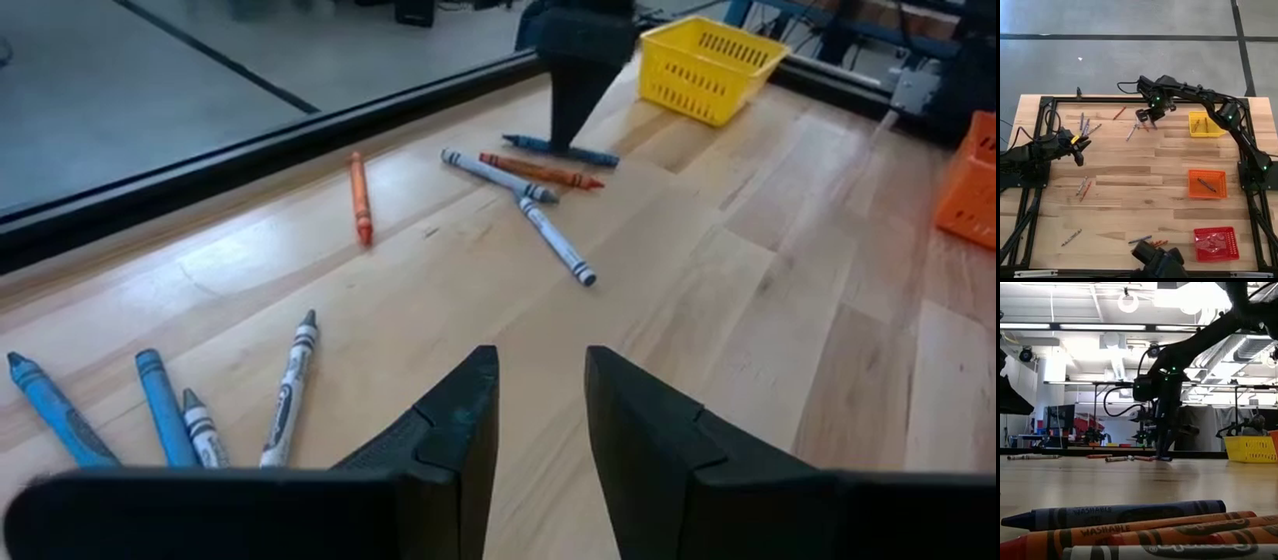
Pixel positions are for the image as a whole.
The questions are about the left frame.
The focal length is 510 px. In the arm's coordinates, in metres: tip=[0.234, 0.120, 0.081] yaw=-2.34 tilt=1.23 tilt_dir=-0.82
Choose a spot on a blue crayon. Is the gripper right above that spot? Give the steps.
Blue crayon: at (564, 151)
Where the gripper would land: (494, 556)
Error right in the image ≈ 0.048 m
Error up in the image ≈ 0.290 m
Image right, in the arm's axes = (cos(yaw), sin(yaw)) = (cos(-2.34), sin(-2.34)) = (-0.696, -0.718)
Image up, in the arm's axes = (-sin(yaw), cos(yaw)) = (0.718, -0.696)
Move = error right × image right + error up × image up = 0.048 × (-0.696, -0.718) + 0.290 × (0.718, -0.696) = (0.175, -0.236) m
New position = tip + move = (0.234, 0.120) + (0.175, -0.236) = (0.409, -0.116) m
Distance to move = √(0.175² + (-0.236)²) = 0.294 m
Lined up (within 0.02 m)? 0.294 ≥ 0.02, so no
